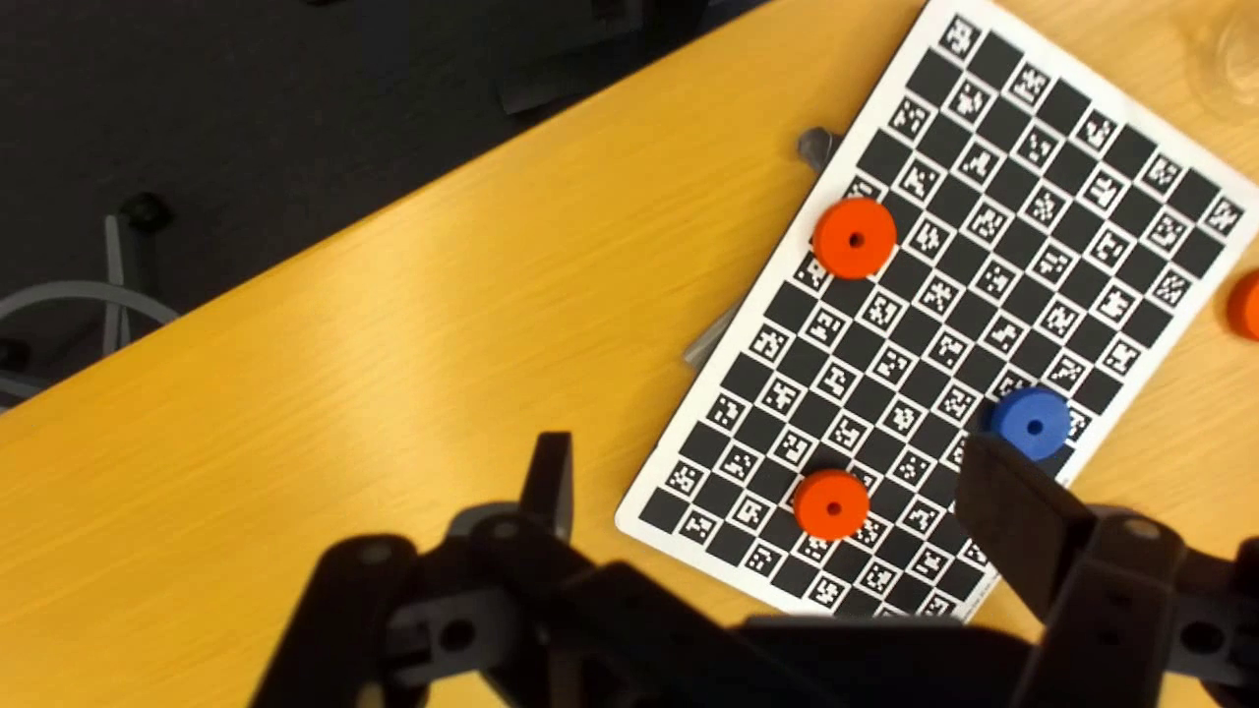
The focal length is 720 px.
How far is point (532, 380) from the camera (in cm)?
37.5
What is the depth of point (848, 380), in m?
0.35
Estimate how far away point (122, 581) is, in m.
0.40
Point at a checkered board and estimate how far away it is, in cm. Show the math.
Location: (1066, 79)
Edge pixels: (740, 590), (1110, 85)
Span in pixels = √((1110 - 740)² + (590 - 85)²) = 626 px
Real span ≈ 29.9 cm
Distance from the camera = focal length × real span / span in pixels = 720 × 29.9 / 626 = 34.4 cm
